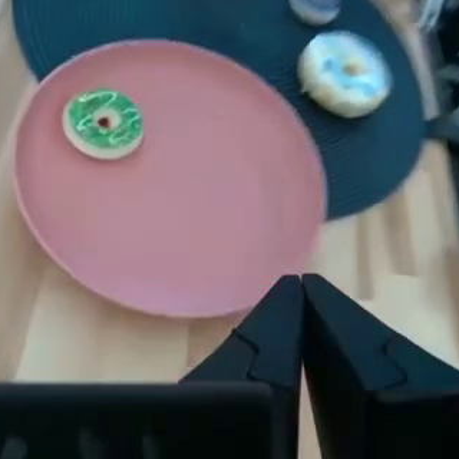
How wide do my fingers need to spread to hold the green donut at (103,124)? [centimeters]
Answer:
4.7 cm
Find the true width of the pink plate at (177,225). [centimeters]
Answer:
19.3 cm
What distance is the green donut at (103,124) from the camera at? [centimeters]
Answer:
29.6 cm
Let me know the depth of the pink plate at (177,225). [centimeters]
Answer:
30.0 cm
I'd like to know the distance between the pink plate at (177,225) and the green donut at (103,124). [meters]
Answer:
0.080 m
